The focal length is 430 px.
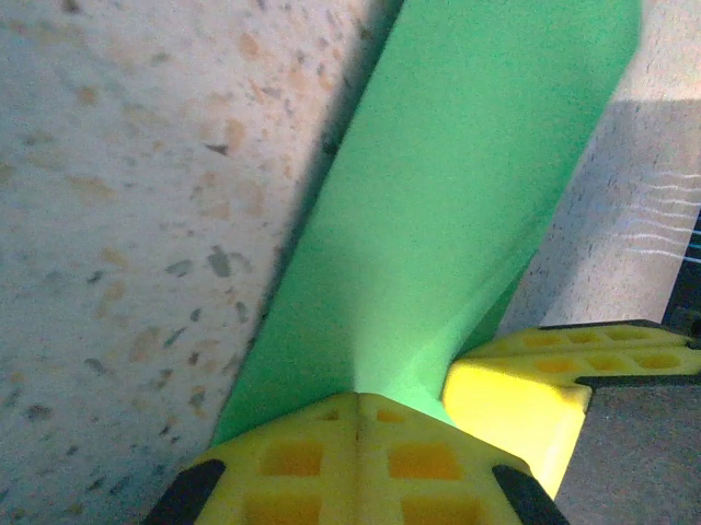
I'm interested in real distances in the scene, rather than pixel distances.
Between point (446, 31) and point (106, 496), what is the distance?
95 mm

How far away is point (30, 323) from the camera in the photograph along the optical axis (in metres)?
0.05

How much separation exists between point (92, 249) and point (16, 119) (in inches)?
0.60

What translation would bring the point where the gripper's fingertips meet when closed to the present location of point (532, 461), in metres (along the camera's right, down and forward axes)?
(0.043, 0.014, 0.009)

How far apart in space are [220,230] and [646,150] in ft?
0.82

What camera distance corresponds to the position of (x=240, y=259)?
6.4 centimetres

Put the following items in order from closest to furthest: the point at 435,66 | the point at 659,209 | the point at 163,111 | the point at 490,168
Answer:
the point at 163,111, the point at 435,66, the point at 490,168, the point at 659,209

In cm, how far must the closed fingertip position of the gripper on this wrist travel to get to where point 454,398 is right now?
3.9

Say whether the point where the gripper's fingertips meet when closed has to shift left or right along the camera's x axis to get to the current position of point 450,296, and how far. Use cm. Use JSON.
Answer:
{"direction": "right", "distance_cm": 2.5}

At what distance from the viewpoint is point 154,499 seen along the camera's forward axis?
0.06 meters

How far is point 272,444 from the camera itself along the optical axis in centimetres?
6.9

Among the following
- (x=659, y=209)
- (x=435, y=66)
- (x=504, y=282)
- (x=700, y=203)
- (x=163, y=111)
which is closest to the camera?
(x=163, y=111)

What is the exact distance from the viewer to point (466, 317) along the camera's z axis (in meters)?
0.12

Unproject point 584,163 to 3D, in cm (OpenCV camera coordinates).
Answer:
(9.0, -3.8, 16.3)

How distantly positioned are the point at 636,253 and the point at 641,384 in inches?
9.06

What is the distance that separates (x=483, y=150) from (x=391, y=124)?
0.113ft

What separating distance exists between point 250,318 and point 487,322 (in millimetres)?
87

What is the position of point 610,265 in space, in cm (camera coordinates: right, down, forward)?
(14.6, 0.2, 23.7)

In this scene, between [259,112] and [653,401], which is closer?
[259,112]

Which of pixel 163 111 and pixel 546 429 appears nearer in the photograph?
pixel 163 111

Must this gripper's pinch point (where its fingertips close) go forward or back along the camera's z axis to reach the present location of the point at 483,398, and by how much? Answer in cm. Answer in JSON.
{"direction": "forward", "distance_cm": 2.0}

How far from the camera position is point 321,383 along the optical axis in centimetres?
8.4

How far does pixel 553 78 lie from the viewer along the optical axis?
0.382ft

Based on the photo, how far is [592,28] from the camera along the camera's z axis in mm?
126

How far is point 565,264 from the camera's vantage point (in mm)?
178

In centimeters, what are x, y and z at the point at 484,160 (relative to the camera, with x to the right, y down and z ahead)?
(3.3, -2.5, 10.4)

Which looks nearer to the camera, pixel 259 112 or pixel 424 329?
pixel 259 112
